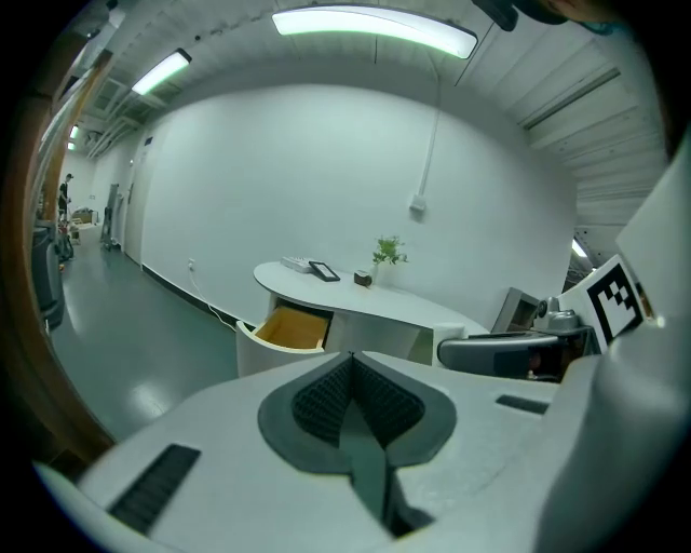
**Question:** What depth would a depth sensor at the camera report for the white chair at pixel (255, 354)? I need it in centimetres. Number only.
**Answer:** 35.6

